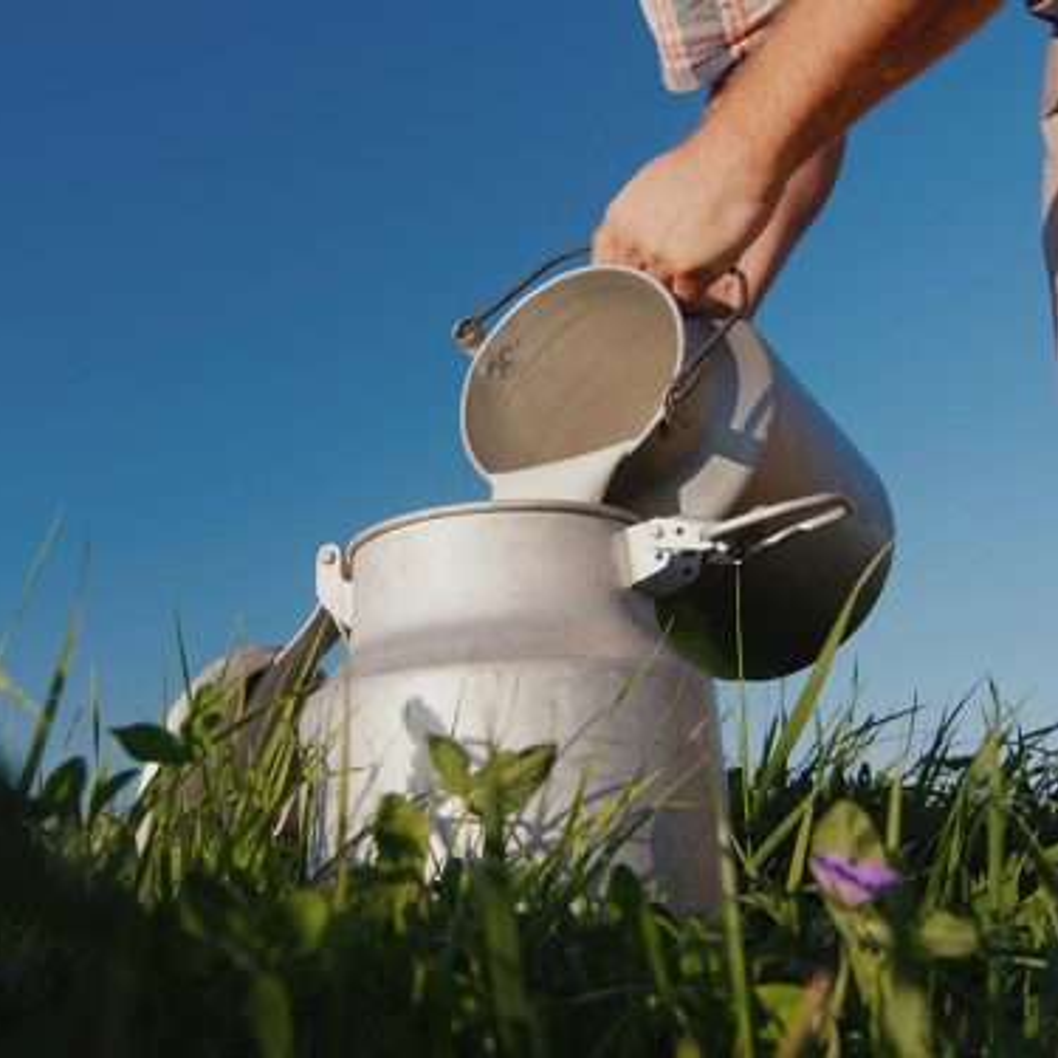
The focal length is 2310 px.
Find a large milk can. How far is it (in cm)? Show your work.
Pixel: (529, 672)
Endpoints: (325, 610), (715, 706)
Span in the image = √((715 - 325)² + (706 - 610)²) = 402 px
Physical span ≈ 24.7 cm
Distance from the camera = focal length × physical span / span in the image = 2310 × 24.7 / 402 = 141.9 cm
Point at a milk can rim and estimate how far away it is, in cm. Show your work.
Pixel: (492, 509)
Endpoints: (351, 540), (636, 514)
Span in the image = √((636 - 351)² + (540 - 514)²) = 286 px
Physical span ≈ 18.2 cm
Distance from the camera = focal length × physical span / span in the image = 2310 × 18.2 / 286 = 147.0 cm
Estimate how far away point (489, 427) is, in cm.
171.3
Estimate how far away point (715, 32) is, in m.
2.03
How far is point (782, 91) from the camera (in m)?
1.54
